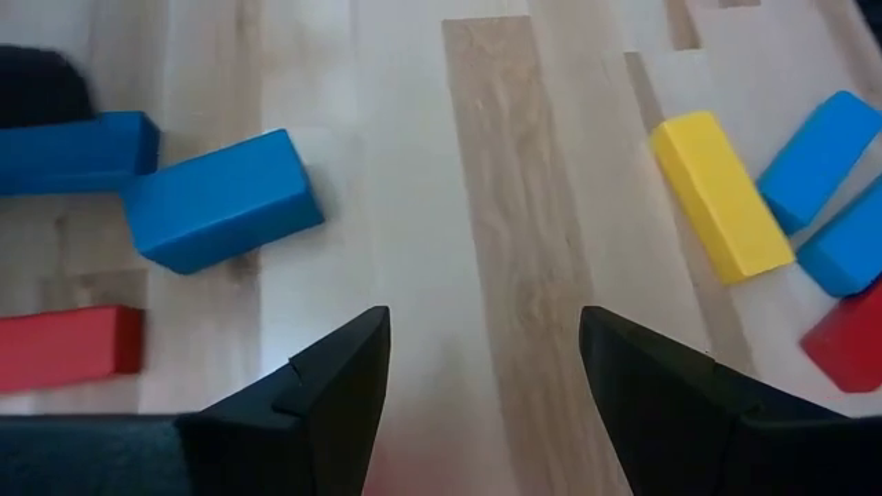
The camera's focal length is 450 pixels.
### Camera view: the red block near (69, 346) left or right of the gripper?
Going by the photo, left.

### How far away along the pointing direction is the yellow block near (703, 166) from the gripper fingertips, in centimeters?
The yellow block near (703, 166): 9.3 centimeters.

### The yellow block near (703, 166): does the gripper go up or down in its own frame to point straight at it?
In the tool frame, pointing straight at the yellow block near (703, 166) requires the gripper to move up.

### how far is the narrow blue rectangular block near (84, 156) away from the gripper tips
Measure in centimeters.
roughly 17.2 centimeters

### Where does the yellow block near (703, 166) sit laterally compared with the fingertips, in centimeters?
Roughly 9.9 centimeters right for the yellow block near (703, 166).

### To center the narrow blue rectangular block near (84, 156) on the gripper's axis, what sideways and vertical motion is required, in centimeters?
The sideways and vertical offset from the gripper's axis to the narrow blue rectangular block near (84, 156) is 15.1 centimeters left and 3.2 centimeters up.

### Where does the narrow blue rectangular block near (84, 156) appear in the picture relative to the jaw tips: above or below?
The narrow blue rectangular block near (84, 156) appears above the jaw tips in the picture.

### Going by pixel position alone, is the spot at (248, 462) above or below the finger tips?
The spot at (248, 462) appears below the finger tips in the image.

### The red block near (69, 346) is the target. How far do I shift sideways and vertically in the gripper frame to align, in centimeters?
Aligning the claw with the red block near (69, 346) in the end effector's frame takes 13.8 centimeters left and 2.6 centimeters down.

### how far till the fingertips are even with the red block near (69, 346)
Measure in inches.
About 1.3 inches, forward only.

